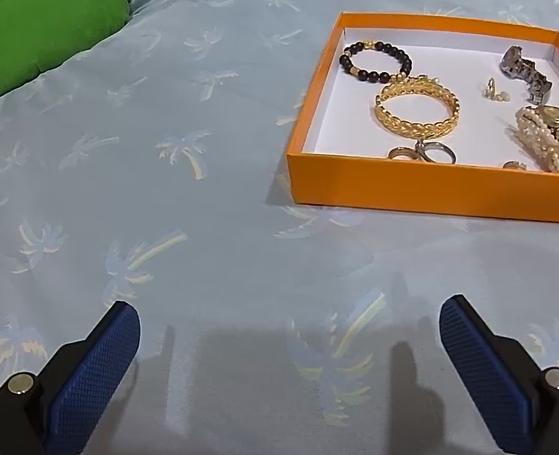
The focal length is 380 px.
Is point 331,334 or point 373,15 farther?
point 373,15

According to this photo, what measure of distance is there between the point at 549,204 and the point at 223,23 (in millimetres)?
354

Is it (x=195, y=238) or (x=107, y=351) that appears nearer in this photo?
(x=107, y=351)

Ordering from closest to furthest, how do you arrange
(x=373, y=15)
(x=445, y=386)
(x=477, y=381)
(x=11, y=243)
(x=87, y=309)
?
(x=477, y=381), (x=445, y=386), (x=87, y=309), (x=11, y=243), (x=373, y=15)

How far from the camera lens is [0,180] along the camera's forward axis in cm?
25.4

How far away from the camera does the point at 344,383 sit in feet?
0.43

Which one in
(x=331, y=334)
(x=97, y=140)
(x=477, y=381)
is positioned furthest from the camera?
(x=97, y=140)

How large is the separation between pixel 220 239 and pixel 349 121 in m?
0.11

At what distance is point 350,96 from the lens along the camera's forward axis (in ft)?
0.83

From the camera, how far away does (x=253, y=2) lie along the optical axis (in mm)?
386

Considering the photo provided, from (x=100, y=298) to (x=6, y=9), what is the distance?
483 millimetres

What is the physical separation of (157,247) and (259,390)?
9.2 centimetres

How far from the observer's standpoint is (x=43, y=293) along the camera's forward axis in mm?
174

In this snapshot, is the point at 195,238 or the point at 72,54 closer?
the point at 195,238

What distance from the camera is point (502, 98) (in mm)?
229

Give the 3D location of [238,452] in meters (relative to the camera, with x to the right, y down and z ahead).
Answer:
(-0.015, 0.080, 0.118)

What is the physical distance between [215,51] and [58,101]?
175 mm

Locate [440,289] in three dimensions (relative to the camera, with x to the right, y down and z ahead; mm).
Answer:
(66, 27, 148)

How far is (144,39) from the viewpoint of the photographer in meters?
0.38

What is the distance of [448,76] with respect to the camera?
25.7 centimetres

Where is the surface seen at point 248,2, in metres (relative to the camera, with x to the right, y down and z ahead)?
(-0.038, -0.259, 0.388)

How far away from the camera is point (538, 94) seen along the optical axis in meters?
0.22

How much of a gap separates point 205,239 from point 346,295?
0.07m
